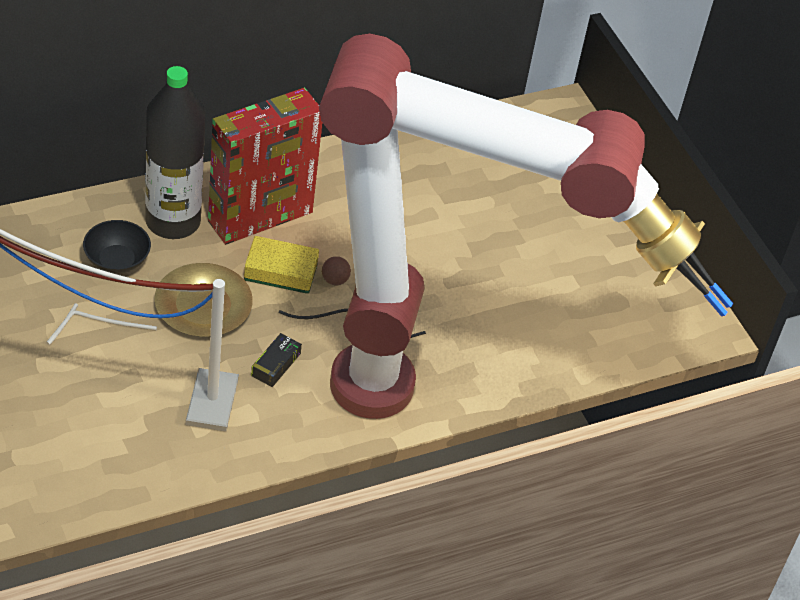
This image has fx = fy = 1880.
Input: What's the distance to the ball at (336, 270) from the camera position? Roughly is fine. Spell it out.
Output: two hundred ninety-one centimetres
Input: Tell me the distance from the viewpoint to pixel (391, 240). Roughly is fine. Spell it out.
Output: two hundred fifty-four centimetres
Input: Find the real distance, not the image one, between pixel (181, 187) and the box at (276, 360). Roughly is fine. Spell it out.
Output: thirty-one centimetres
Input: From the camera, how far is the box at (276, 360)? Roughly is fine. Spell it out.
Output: two hundred eighty centimetres
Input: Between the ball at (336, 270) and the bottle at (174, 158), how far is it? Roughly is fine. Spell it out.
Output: thirty centimetres
